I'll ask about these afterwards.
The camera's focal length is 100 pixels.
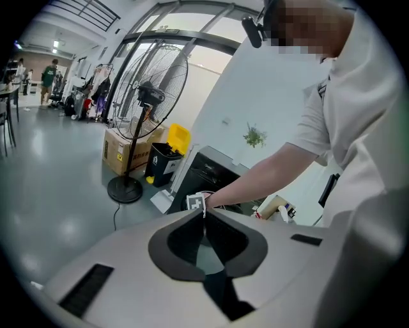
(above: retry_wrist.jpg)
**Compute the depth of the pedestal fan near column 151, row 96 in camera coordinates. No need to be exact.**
Somewhere near 59 cm.

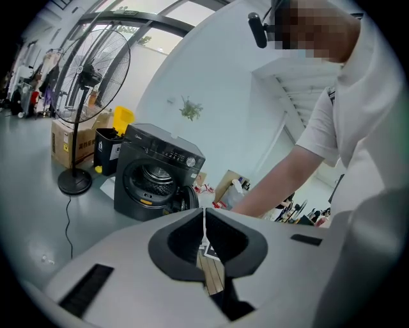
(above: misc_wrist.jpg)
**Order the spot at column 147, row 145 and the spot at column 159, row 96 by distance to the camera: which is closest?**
The spot at column 147, row 145.

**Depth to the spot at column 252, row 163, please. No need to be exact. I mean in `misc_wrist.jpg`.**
It's 173 cm away.

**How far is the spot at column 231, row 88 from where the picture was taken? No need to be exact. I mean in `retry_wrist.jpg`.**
108 cm from the camera.

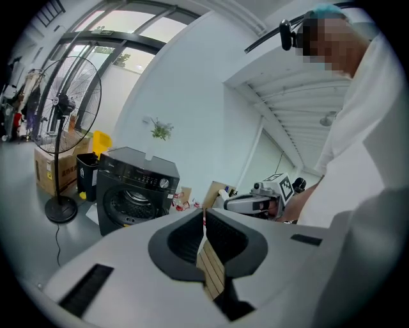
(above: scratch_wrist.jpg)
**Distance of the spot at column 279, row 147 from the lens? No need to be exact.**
I'd say 242 cm.

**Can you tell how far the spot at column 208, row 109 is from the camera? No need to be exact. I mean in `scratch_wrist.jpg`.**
Somewhere near 133 cm.

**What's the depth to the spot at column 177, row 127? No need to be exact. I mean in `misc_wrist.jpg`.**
Estimated at 80 cm.

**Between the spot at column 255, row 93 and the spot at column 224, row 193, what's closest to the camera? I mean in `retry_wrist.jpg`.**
Looks like the spot at column 224, row 193.

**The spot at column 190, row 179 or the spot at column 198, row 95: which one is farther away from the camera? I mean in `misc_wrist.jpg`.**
The spot at column 198, row 95 lies farther out.

